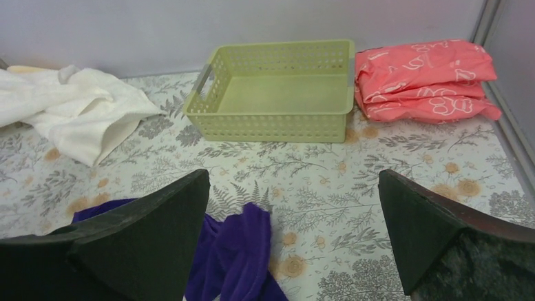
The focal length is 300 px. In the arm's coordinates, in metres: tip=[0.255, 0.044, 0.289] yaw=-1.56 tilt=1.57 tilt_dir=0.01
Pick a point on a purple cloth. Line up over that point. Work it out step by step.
Purple cloth: pixel (230, 273)
Where the gripper would land: (330, 300)
Gap right in the image ≈ -0.121 m
Gap up in the image ≈ 0.026 m
Image right, in the arm's axes = (cos(yaw), sin(yaw)) = (cos(-1.56), sin(-1.56)) = (0.011, -1.000)
Image up, in the arm's axes = (-sin(yaw), cos(yaw)) = (1.000, 0.011)
Move = gap right * image right + gap up * image up = -0.121 * (0.011, -1.000) + 0.026 * (1.000, 0.011) = (0.025, 0.121) m
New position = tip + move = (0.255, 0.044) + (0.025, 0.121) = (0.280, 0.165) m
Distance to move = sqrt(0.025^2 + 0.121^2) = 0.124 m
Already lined up (within 0.02 m)? 0.124 >= 0.02, so no
